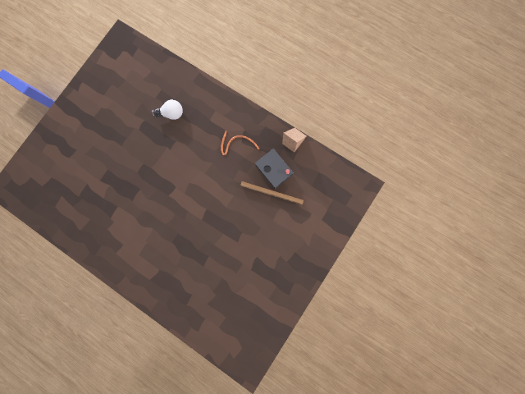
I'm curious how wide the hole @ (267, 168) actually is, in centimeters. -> 2.2cm.
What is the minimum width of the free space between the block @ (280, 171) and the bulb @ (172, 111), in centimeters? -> 27.7cm.
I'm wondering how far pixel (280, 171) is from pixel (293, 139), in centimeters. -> 10.2cm.
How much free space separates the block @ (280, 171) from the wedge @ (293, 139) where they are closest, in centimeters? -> 3.6cm.
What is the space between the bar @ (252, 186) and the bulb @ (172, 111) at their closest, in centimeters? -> 28.2cm.
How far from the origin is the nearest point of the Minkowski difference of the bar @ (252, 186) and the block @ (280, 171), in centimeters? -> 0.9cm.
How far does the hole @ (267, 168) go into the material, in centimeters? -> 1.2cm.
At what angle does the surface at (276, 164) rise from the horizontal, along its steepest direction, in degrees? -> 0°.
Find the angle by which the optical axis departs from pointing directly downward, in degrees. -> 7°.
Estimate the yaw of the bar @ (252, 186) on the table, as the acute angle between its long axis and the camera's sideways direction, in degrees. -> 18°.
